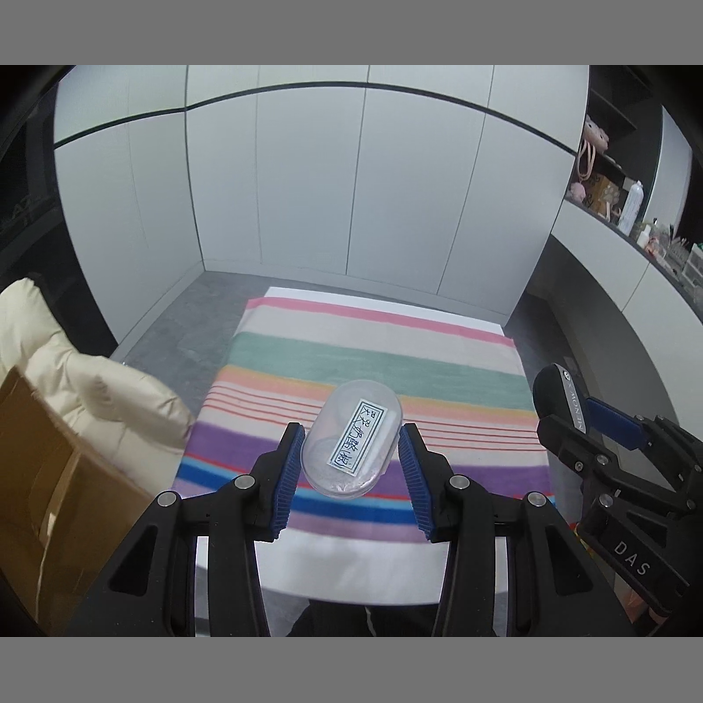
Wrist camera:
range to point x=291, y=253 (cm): 128
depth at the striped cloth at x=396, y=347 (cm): 48
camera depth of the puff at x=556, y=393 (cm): 13
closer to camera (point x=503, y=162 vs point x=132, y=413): point x=132, y=413
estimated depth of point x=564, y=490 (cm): 72
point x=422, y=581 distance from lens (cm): 23
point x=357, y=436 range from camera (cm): 12
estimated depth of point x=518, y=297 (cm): 117
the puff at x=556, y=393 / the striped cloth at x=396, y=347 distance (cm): 36
